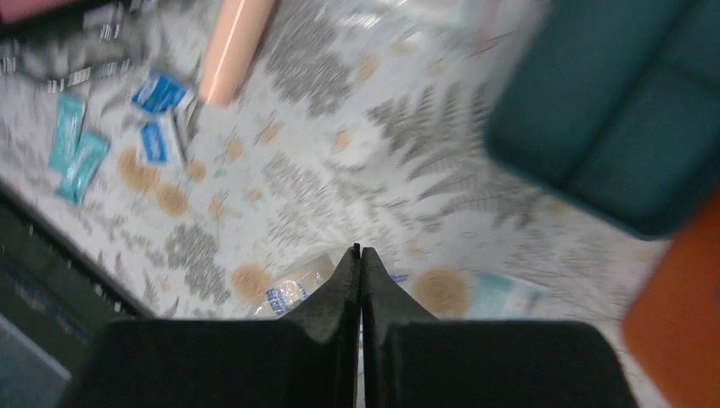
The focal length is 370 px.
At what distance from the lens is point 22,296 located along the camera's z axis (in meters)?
0.387

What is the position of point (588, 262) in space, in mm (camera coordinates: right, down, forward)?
(183, 44, 296)

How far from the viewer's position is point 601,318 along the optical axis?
0.308 m

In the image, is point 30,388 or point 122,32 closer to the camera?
point 122,32

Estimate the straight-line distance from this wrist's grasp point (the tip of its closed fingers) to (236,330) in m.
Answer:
0.117

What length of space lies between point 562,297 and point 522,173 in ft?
0.407

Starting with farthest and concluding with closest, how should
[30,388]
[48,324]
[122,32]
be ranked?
[30,388]
[48,324]
[122,32]

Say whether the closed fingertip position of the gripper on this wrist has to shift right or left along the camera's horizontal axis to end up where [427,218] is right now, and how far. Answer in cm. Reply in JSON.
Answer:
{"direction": "right", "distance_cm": 5.4}

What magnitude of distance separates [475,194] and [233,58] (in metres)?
0.210

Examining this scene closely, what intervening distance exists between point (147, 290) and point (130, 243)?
0.167 feet

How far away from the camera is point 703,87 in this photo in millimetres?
249

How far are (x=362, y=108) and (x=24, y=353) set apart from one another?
47.1cm

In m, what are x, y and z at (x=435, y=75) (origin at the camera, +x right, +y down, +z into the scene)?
(0.054, -0.099, 0.274)

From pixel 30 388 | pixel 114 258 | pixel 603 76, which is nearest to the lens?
pixel 603 76

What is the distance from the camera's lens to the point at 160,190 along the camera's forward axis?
335 millimetres

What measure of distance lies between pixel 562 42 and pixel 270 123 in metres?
0.226

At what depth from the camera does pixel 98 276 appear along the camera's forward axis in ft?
1.223

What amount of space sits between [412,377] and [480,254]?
0.293 m

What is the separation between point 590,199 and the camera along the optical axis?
0.280 meters

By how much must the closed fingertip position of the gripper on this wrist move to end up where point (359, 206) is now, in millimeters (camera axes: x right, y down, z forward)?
(-2, -20, 162)

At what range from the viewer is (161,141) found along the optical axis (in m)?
0.313

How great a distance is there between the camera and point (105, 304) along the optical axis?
381mm

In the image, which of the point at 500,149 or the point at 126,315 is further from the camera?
the point at 126,315

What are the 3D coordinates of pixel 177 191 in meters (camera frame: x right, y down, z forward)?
(-0.169, -0.015, 0.332)

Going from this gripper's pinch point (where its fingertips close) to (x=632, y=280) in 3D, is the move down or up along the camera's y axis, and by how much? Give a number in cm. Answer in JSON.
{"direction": "down", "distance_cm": 4.0}

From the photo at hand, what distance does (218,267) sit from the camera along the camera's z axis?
0.348 m
